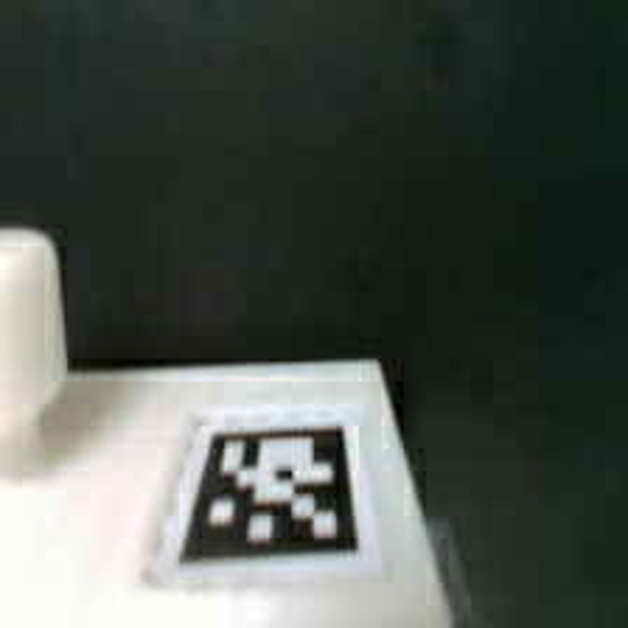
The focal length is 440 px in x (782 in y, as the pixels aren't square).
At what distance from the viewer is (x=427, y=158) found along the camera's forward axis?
8.4cm

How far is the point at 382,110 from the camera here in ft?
0.27

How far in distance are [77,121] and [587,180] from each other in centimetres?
9.6

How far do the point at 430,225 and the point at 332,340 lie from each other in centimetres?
2.3

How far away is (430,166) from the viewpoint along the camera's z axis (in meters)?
0.09

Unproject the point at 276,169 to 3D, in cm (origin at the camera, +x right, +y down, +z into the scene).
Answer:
(-0.8, -1.5, 8.4)

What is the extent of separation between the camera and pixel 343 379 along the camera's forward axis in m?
0.08

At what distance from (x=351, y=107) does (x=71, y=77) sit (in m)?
0.05

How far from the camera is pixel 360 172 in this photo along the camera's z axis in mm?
84

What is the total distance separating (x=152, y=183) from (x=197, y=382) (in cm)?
2.3

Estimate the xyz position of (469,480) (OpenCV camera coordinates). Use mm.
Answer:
(32, 21, 94)

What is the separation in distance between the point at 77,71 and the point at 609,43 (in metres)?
0.10

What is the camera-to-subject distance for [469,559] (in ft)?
0.32

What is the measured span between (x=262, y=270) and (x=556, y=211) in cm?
5.8

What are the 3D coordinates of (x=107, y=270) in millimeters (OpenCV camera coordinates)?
(-40, -4, 85)

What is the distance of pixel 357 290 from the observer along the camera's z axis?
8.8cm

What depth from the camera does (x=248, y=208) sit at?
84 millimetres

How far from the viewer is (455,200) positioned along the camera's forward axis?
86 millimetres
